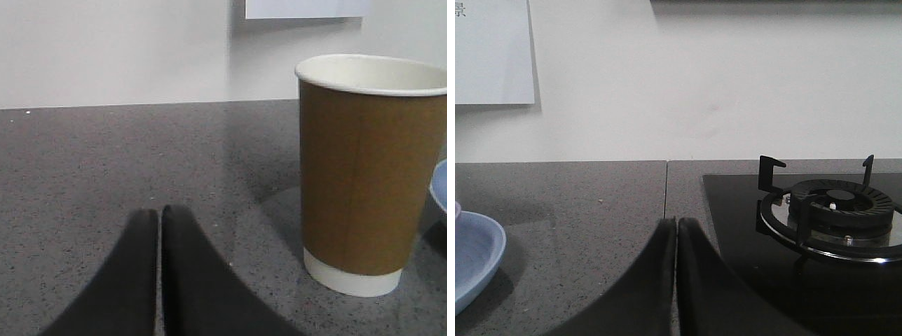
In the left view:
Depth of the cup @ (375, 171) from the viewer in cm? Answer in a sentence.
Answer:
From the look of it, the cup @ (375, 171) is 26.2 centimeters from the camera.
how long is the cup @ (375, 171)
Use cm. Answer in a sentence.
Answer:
Physically, the cup @ (375, 171) is about 14.9 centimeters in length.
